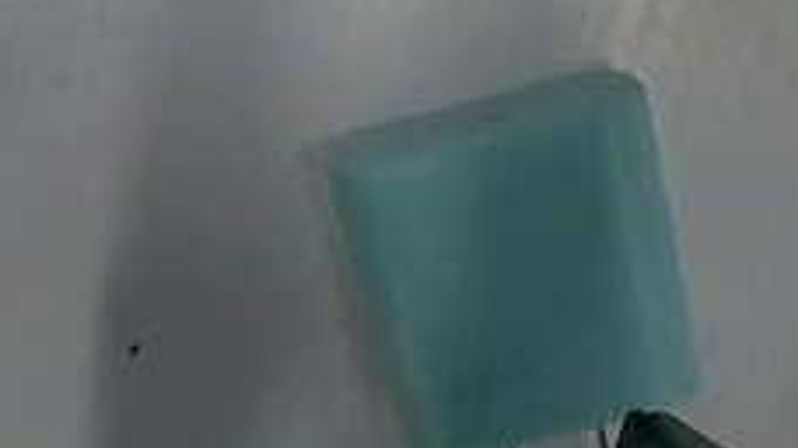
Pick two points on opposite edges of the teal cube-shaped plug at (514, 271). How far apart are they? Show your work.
True span ≈ 4.6 cm
Opposite edges: (473, 103), (556, 436)
Span in the image = √((556 - 473)² + (436 - 103)²) = 343 px
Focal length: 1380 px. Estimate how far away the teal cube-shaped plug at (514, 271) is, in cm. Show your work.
Distance from the camera = focal length × true span / span in the image = 1380 × 4.6 / 343 = 18.5 cm
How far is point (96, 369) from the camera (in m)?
0.206
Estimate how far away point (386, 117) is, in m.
0.195
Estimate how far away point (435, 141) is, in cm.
17.9
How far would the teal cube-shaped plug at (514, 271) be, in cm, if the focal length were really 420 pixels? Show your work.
Distance from the camera = focal length × true span / span in the image = 420 × 4.6 / 343 = 5.6 cm
